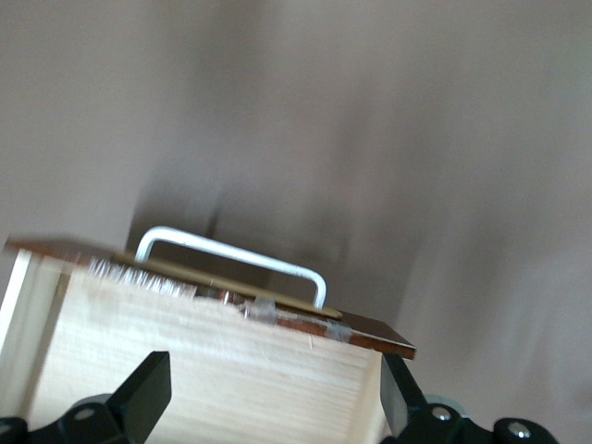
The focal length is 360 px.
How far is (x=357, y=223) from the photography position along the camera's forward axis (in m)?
0.463

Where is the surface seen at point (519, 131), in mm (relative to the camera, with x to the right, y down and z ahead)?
(292, -125, 470)

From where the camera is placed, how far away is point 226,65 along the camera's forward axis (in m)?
0.436

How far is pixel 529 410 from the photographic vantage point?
0.501 m

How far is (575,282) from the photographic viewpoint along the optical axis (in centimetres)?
49.3

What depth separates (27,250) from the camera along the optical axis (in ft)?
0.852

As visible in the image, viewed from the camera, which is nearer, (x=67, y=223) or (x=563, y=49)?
(x=67, y=223)

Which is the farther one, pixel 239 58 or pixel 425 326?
pixel 425 326

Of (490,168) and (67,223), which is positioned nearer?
(67,223)

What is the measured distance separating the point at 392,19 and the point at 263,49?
16.7 centimetres

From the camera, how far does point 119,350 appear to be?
343 mm

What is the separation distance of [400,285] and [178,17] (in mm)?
434

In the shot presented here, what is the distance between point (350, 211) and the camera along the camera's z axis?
461 mm

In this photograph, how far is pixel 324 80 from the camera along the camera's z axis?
44.6 cm

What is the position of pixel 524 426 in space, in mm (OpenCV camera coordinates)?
(59, 53, 94)

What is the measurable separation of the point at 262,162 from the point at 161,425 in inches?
12.08

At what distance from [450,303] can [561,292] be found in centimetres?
15.9

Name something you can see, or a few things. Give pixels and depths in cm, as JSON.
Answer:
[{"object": "drawer", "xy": [223, 362], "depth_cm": 35.3}]
